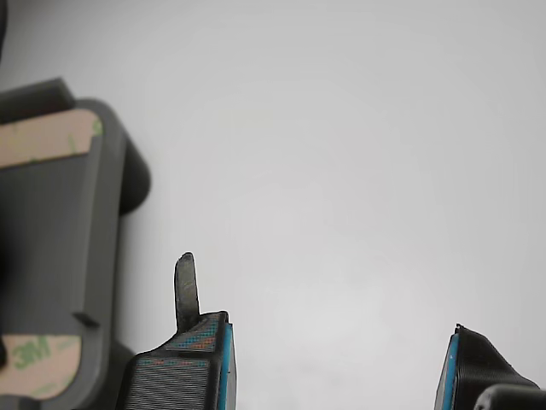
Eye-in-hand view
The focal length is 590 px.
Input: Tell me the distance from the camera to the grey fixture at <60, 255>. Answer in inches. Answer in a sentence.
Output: It's 10.4 inches away.
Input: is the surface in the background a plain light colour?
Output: yes, it is
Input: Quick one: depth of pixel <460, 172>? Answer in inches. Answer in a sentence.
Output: It's 11.9 inches away.
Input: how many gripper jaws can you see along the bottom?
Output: two
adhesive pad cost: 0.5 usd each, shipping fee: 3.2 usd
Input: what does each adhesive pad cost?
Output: 0.5 usd
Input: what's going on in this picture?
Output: a gripper with two dark jaws is open over a plain pale surface, with a grey plastic piece with beige adhesive patches off to the left.
